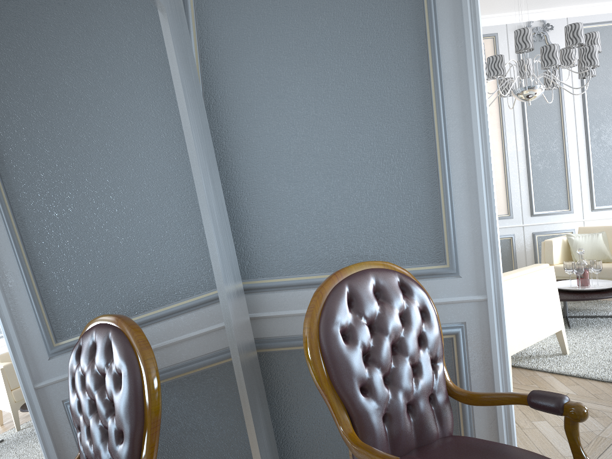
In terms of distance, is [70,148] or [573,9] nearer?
[70,148]

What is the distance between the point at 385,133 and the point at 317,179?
266mm

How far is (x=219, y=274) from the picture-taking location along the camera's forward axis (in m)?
1.45

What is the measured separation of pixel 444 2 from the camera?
5.58 feet

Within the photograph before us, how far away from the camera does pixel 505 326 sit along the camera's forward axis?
1725 mm

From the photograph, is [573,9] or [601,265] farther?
[573,9]

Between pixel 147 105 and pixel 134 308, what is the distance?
49cm

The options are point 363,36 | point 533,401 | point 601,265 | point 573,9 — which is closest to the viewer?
point 533,401

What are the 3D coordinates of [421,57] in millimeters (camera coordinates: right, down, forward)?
(373, -526, 1708)

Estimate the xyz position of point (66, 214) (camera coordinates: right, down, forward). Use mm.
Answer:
(-316, -7, 700)

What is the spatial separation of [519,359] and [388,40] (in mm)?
2219

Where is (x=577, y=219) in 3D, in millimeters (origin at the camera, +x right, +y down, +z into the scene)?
(2683, -12, 5245)

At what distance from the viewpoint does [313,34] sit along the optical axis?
5.66 ft

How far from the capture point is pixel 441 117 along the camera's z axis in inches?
66.7

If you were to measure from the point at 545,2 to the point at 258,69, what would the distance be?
4323 mm

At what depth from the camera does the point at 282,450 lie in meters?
1.76

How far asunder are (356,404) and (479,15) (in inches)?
49.6

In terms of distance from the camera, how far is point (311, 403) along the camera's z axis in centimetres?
175

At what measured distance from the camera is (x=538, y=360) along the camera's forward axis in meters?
3.06

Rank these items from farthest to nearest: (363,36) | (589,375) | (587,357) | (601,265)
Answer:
(601,265), (587,357), (589,375), (363,36)

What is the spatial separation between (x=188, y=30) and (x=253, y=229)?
65 cm

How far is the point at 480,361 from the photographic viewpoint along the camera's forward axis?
172 cm

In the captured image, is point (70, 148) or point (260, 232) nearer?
point (70, 148)
